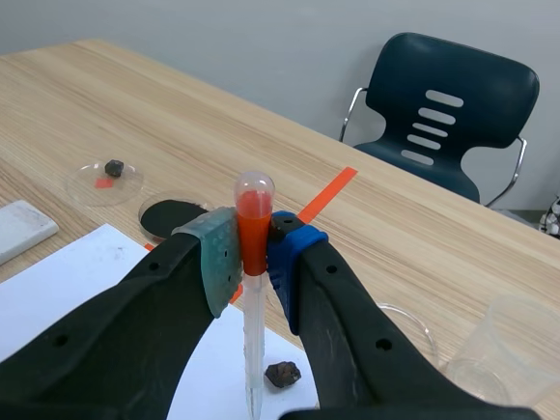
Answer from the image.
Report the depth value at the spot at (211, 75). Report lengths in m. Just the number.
1.177
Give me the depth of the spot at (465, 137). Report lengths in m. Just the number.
1.137
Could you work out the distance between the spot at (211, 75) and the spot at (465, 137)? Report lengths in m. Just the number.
0.802
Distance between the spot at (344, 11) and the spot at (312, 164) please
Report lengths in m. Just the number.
0.701
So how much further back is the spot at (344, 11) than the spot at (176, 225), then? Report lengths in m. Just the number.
0.624
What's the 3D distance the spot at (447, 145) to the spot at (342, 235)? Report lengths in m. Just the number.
0.868
